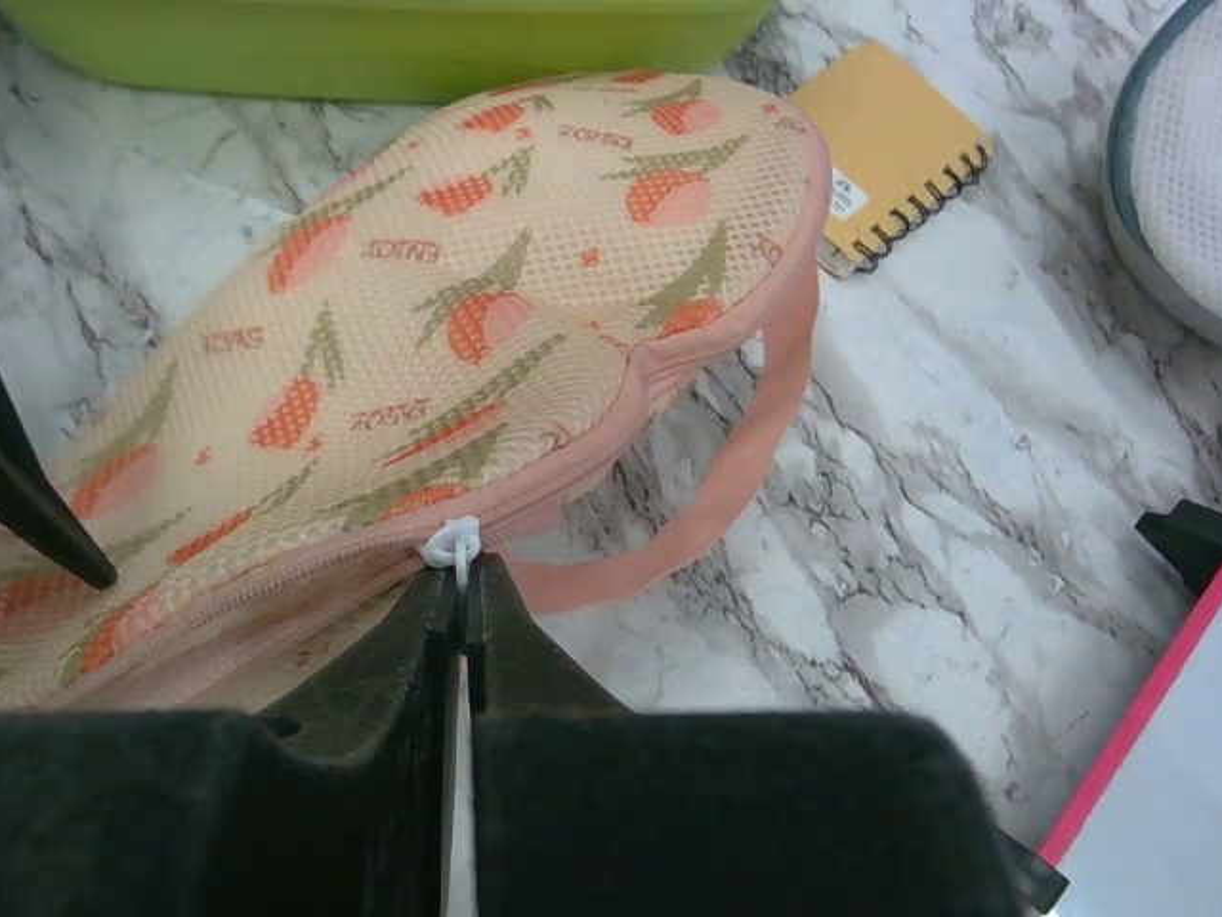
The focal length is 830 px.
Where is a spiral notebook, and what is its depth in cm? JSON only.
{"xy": [909, 148], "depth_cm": 36.3}
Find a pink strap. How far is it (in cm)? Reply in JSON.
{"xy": [583, 583], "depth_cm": 27.9}
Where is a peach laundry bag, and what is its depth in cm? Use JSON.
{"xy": [426, 363], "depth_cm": 19.7}
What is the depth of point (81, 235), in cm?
32.5
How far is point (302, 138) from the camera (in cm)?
34.9
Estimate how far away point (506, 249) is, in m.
0.22
